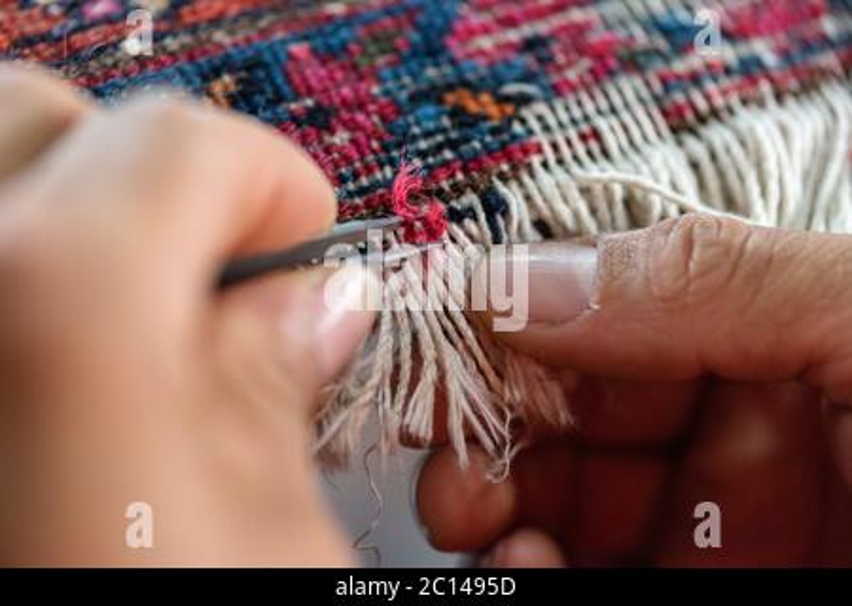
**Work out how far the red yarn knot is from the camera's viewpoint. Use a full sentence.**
In camera coordinates, the red yarn knot has a depth of 277 millimeters.

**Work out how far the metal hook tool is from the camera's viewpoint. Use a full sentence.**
In camera coordinates, the metal hook tool has a depth of 219 millimeters.

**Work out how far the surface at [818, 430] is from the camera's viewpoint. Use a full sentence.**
In camera coordinates, the surface at [818, 430] has a depth of 284 millimeters.

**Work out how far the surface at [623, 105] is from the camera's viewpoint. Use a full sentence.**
In camera coordinates, the surface at [623, 105] has a depth of 309 millimeters.

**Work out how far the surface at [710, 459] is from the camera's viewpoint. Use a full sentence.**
In camera coordinates, the surface at [710, 459] has a depth of 289 millimeters.

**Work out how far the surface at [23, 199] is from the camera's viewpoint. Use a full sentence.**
In camera coordinates, the surface at [23, 199] has a depth of 181 millimeters.

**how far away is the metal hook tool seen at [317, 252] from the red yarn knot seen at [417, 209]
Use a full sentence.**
A string stretched from the red yarn knot seen at [417, 209] to the metal hook tool seen at [317, 252] would measure 60 millimeters.

